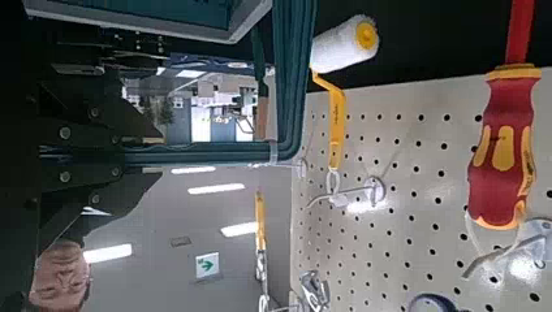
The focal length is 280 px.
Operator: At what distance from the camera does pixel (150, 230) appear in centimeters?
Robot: roughly 326.3 centimetres
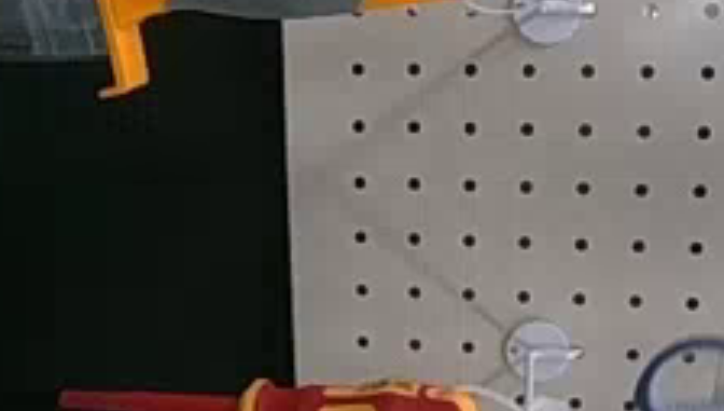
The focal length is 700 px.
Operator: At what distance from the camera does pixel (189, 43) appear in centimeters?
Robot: roughly 38.8 centimetres
